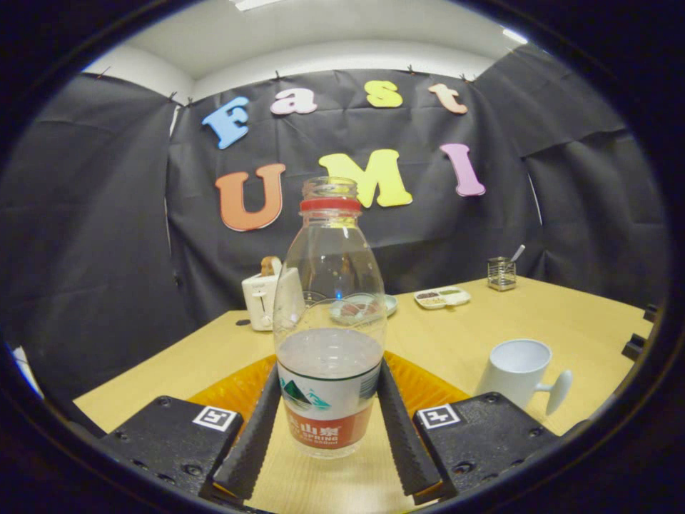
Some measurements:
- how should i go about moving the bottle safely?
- keep it upright and grip it gently, since it has no cap and the liquid could spill.
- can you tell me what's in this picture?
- a gripper's two black jaws are around an open, partly filled plastic bottle at a wooden table, with a white mug, a toaster-like appliance and some dishes nearby and colorful letters on a black curtain behind.
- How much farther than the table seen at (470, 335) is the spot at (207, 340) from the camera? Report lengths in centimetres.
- 12.3 centimeters
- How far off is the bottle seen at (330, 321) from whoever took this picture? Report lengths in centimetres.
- 10.1 centimeters
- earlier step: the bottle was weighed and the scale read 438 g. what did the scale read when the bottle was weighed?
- 438 g
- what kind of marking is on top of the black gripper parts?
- each one has a small black and white square marker on it.
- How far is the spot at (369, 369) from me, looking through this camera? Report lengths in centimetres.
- 10.3 centimeters
